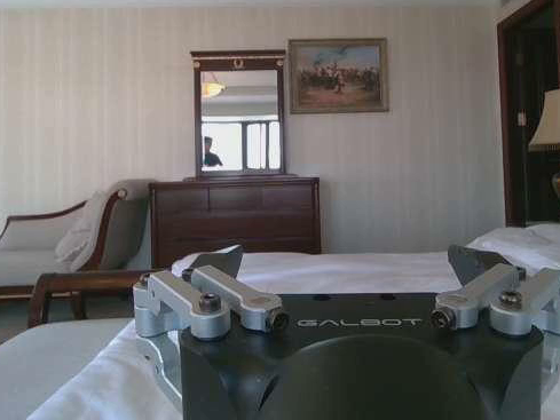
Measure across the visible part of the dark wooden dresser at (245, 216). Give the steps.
Physical span ~ 112.1 cm
Edge pixels: (152, 225), (318, 209)
Span in pixels = sqrt((318 - 152)**2 + (225 - 209)**2) = 167 px
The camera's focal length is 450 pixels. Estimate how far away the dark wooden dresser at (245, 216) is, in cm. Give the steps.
Depth = focal length * physical span / span in pixels = 450 * 112.1 / 167 = 302.1 cm
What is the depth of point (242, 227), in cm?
304.9
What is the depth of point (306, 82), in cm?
360.4
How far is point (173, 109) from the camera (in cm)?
351.6
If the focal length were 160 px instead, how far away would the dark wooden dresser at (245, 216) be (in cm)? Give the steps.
Depth = focal length * physical span / span in pixels = 160 * 112.1 / 167 = 107.4 cm
